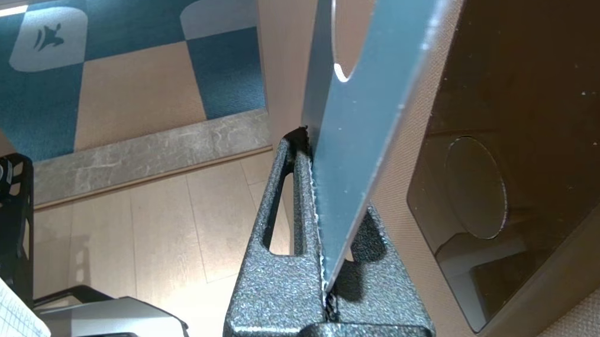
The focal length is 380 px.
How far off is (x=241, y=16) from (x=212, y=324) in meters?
1.718

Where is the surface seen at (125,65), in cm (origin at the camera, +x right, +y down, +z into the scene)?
(-87.0, -51.2, 183.7)

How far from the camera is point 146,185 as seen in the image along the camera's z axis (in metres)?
1.318

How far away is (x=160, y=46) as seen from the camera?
1953 mm

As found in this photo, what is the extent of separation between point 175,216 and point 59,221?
397mm

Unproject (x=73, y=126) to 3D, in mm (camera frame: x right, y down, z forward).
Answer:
(-953, -178, 1539)

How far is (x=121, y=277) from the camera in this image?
1.096 meters

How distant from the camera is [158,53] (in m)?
1.908

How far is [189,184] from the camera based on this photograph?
132.0 cm

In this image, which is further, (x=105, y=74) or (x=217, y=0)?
(x=217, y=0)

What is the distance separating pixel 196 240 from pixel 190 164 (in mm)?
316

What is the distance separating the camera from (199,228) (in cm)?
120.4

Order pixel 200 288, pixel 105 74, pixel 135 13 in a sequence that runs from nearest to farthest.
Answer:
1. pixel 200 288
2. pixel 105 74
3. pixel 135 13

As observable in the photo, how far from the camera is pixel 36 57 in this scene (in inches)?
75.40

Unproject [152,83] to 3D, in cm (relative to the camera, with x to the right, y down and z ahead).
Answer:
(-69.0, -39.9, 173.1)

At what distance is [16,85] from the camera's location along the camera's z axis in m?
1.755

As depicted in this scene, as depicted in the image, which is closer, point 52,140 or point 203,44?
point 52,140

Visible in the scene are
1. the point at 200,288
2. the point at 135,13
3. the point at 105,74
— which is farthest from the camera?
the point at 135,13

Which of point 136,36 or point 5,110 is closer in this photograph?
point 5,110

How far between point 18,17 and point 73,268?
77.73 inches

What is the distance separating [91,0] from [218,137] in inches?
65.37

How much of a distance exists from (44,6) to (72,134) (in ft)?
4.596

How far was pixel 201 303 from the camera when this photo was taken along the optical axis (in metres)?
1.048
